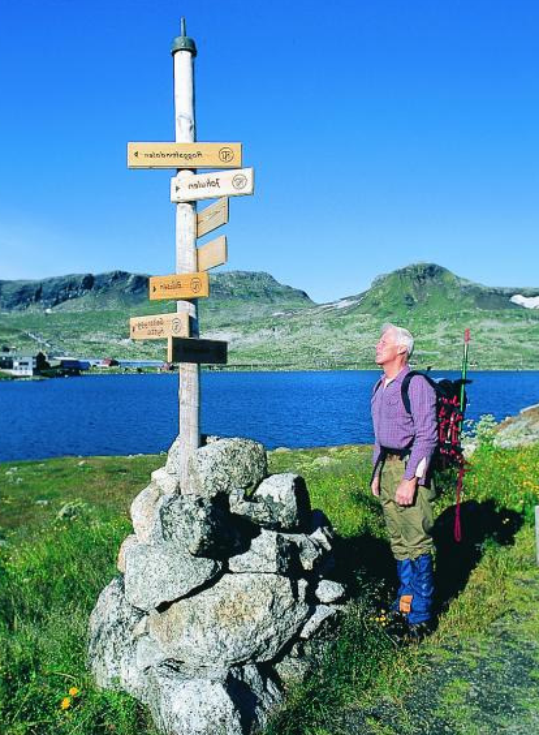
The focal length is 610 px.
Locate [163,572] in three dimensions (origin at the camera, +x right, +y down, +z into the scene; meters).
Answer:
(-1.04, 2.01, 5.95)

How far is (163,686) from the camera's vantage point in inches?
210

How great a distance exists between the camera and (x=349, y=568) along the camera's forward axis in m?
8.19

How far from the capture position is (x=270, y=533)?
6.39 metres

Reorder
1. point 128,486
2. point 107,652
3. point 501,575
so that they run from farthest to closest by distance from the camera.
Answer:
point 128,486 > point 501,575 > point 107,652

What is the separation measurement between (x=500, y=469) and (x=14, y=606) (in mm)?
10940

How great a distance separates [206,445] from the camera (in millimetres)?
7275

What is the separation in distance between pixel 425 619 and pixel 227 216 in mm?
5224

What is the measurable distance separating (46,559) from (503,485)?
9.15 m

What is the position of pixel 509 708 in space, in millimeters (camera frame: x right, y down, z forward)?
(2244, 3182, 5677)

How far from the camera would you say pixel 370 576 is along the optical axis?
838cm

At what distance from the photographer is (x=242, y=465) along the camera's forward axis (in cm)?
704

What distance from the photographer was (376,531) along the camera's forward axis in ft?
34.2

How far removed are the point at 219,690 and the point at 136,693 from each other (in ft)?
3.61

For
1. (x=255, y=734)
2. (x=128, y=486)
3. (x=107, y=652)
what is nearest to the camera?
(x=255, y=734)

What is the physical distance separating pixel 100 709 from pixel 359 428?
58450 millimetres

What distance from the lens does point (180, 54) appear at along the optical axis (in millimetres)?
7033

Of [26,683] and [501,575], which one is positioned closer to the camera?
[26,683]

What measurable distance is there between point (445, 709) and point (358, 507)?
19.9 feet

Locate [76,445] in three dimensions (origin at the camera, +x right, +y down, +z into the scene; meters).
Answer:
(-18.13, 7.28, 56.75)

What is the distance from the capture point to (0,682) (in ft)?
19.2

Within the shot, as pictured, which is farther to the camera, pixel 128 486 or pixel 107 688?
pixel 128 486

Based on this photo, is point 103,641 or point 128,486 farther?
point 128,486
